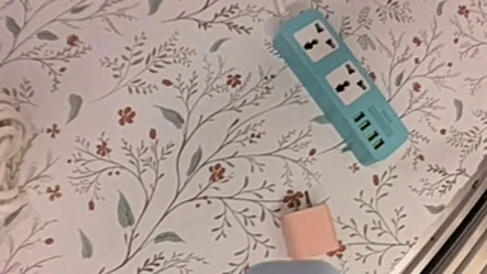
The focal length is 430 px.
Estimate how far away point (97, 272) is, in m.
0.34
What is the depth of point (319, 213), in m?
0.38
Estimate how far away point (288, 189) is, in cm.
39.9
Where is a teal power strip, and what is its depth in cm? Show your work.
Location: (316, 54)
Edge pixels: (291, 20), (389, 153)
Span in pixels = sqrt((389 - 291)**2 + (153 - 20)**2) = 165 px
True span ~ 15.6 cm
Depth = focal length * true span / span in pixels = 430 * 15.6 / 165 = 40.7 cm
